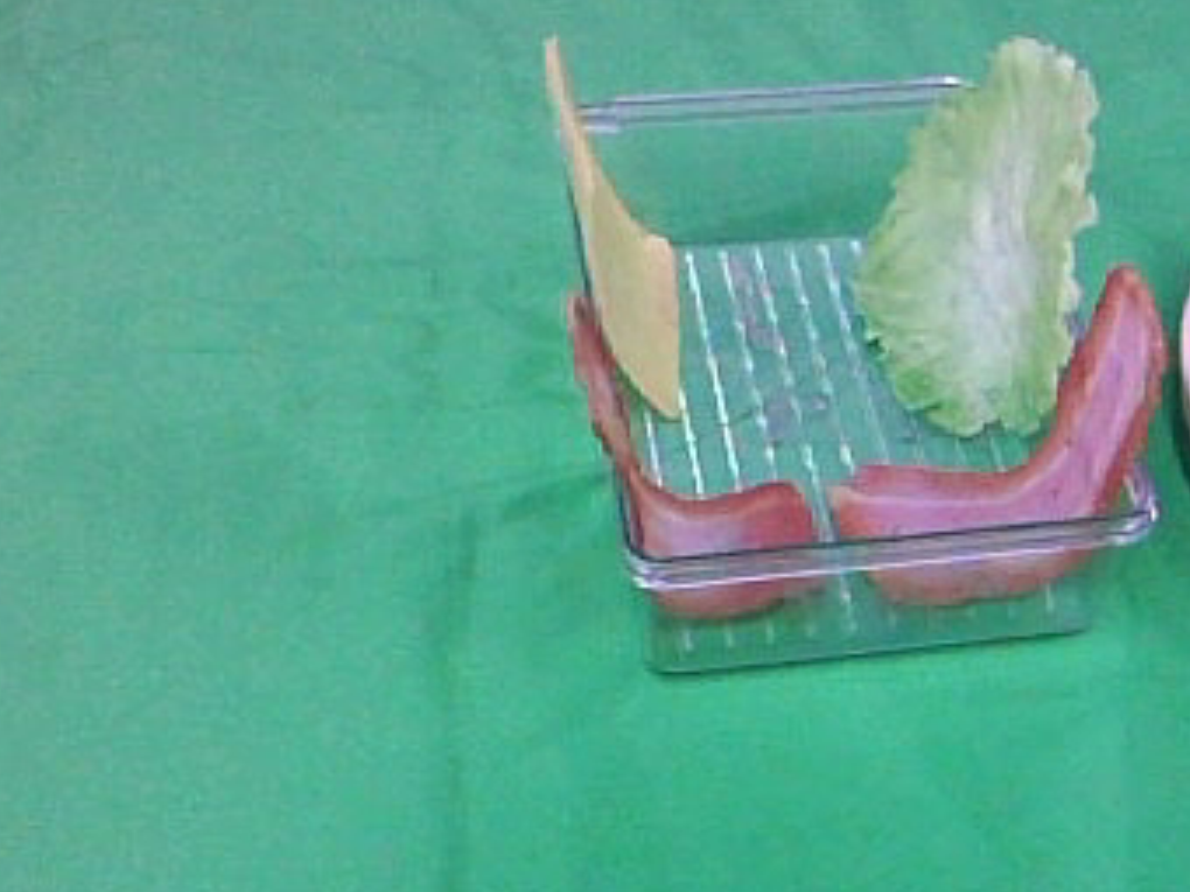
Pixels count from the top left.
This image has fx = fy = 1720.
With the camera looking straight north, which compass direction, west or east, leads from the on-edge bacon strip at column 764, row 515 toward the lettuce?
east

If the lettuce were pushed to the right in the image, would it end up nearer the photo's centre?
no

